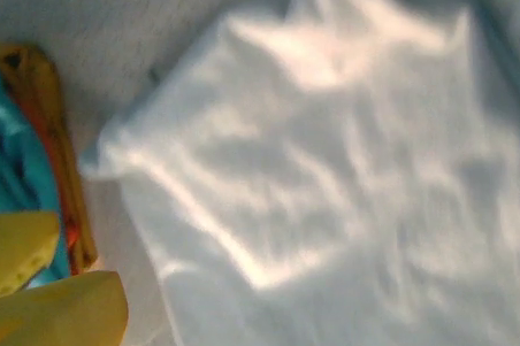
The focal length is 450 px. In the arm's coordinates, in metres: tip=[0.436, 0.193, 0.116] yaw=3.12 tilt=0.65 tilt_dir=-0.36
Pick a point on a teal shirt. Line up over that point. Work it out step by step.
Teal shirt: pixel (4, 146)
Where the gripper would land: (463, 182)
Gap right in the picture ≈ -0.351 m
Gap up in the picture ≈ -0.042 m (measured parallel to the ground, though from here the point appears above the landing spot)
Picture right, in the arm's axes = (cos(yaw), sin(yaw)) = (cos(3.12), sin(3.12)) = (-1.000, 0.022)
Picture up, in the arm's axes = (-sin(yaw), cos(yaw)) = (-0.022, -1.000)
Move = gap right × picture right + gap up × picture up = -0.351 × (-1.000, 0.022) + (-0.042) × (-0.022, -1.000) = (0.352, 0.034) m
Goal = tip + move = (0.436, 0.193) + (0.352, 0.034) = (0.788, 0.227) m
Distance to move = √(0.352² + 0.034²) = 0.354 m
Lined up before the move (within 0.02 m)? 0.354 ≥ 0.02, so no
